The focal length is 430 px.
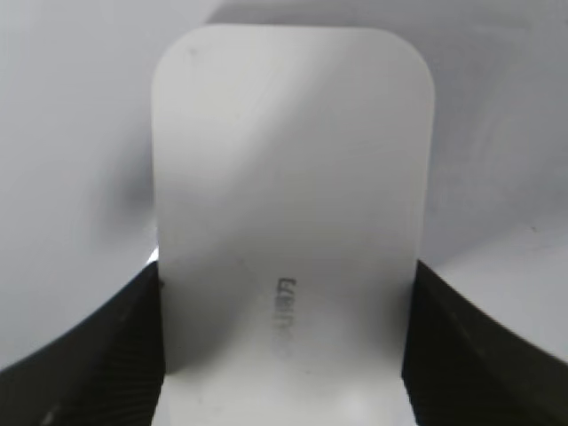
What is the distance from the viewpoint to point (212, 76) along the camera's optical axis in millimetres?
96

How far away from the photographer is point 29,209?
14.4cm

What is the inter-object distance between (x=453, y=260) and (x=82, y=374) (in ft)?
0.374

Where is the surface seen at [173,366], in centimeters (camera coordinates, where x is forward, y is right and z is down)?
(11.2, -2.9, 4.3)

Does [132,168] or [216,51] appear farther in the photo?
[132,168]

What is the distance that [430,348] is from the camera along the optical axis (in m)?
0.093

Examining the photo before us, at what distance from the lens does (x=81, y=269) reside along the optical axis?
0.150 metres

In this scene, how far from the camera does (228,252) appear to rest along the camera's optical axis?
0.105 m

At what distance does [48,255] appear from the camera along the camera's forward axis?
5.87 inches

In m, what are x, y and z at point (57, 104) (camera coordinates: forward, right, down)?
(0.132, -0.069, -0.028)

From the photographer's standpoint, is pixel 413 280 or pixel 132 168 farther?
pixel 132 168

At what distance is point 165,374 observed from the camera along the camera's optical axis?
10.8 centimetres

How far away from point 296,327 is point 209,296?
0.91 inches

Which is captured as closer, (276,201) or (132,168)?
(276,201)

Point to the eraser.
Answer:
(288,222)

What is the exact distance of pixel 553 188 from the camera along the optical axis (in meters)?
0.133

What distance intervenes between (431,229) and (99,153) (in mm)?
107

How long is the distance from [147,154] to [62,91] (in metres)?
0.030
